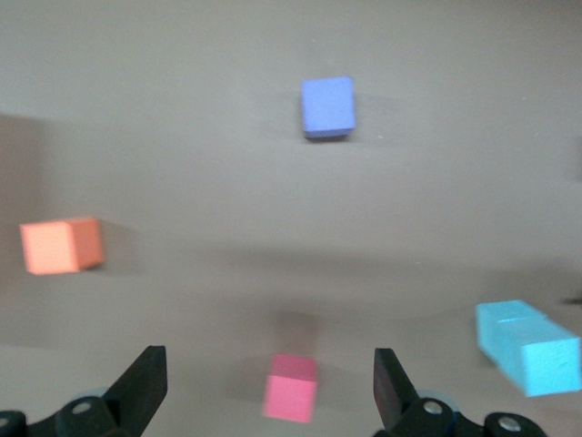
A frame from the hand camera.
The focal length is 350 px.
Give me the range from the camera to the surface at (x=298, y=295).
499 millimeters
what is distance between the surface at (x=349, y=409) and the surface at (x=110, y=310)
381 millimeters
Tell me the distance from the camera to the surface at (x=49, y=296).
517 millimeters
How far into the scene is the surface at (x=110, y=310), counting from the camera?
516 millimeters
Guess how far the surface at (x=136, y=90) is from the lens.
474 millimeters
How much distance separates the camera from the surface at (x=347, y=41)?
454 millimeters
